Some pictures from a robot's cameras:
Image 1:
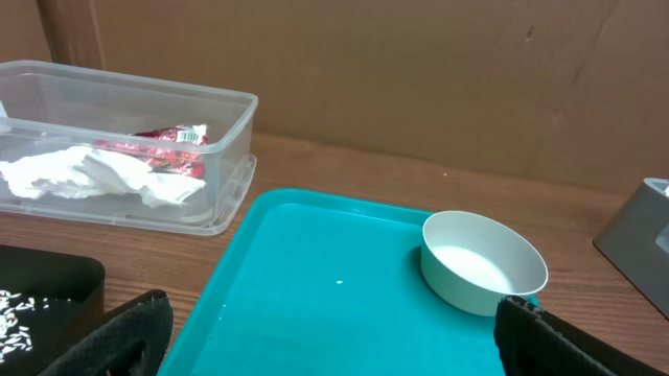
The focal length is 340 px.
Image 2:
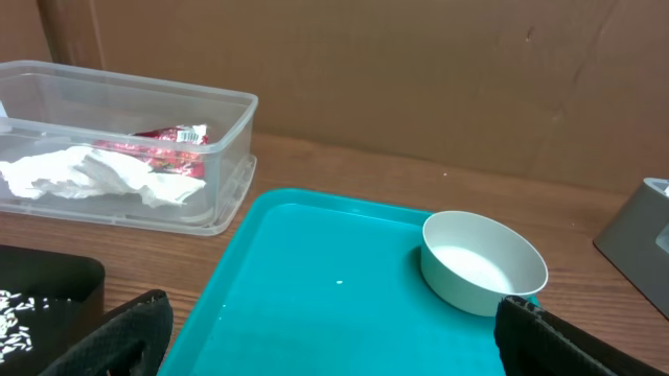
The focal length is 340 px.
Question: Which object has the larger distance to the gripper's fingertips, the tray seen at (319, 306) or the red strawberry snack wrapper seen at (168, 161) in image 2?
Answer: red strawberry snack wrapper

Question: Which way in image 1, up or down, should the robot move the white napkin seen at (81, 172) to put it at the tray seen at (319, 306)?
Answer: down

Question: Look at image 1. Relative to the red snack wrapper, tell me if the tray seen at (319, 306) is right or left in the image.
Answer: right

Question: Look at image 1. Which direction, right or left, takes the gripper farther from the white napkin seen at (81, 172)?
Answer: right

